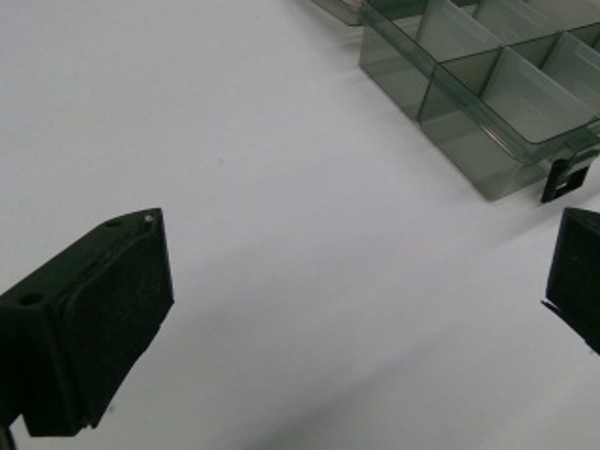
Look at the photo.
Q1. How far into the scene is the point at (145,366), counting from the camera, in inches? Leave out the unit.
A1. 5.8

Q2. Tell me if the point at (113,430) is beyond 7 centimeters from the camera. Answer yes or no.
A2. yes

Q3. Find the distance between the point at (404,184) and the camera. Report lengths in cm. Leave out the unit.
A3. 20.3

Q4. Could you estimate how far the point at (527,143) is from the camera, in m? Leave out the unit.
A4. 0.167

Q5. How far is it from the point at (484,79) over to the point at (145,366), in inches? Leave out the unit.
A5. 8.6

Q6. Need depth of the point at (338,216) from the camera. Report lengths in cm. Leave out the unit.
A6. 18.9

